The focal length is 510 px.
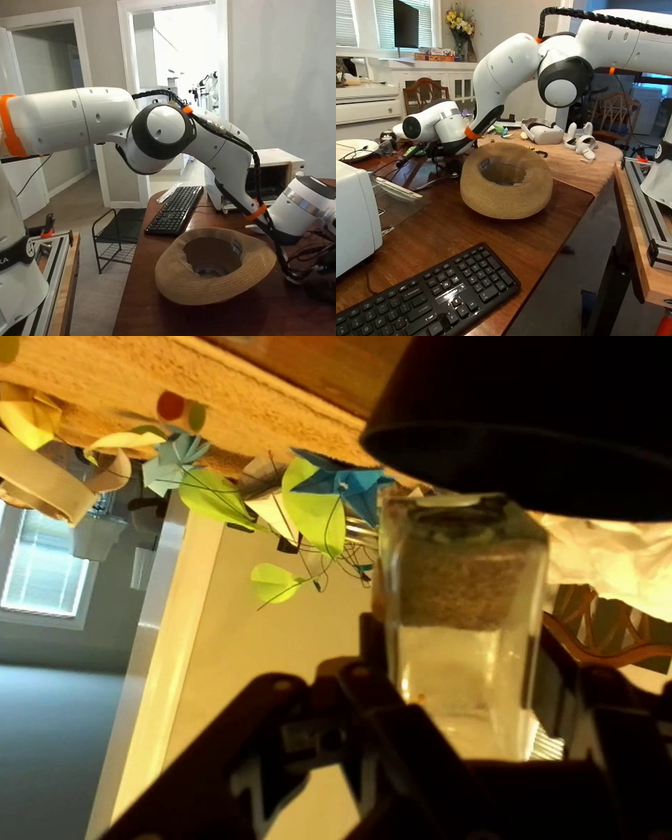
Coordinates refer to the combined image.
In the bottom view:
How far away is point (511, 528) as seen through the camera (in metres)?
0.136

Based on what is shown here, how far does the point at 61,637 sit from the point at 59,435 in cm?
478.1

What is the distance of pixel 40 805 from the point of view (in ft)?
10.344

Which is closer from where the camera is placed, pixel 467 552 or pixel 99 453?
pixel 467 552

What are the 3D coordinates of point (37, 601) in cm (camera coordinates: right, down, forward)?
(-263.8, 12.1, 466.3)

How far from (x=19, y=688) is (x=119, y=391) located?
4608 mm

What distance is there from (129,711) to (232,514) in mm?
1499

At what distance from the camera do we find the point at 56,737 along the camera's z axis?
375.6 cm

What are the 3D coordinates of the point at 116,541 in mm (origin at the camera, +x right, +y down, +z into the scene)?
(-1949, -409, 4653)

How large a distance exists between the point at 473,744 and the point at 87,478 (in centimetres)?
48.6

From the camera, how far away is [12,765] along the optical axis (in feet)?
11.177

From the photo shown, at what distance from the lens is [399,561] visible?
0.137 m

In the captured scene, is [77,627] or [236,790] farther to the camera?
[77,627]

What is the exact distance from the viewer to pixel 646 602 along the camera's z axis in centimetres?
32.1

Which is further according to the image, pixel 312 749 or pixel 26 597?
pixel 26 597

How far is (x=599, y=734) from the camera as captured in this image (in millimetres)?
92

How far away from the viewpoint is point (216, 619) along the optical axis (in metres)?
1.639
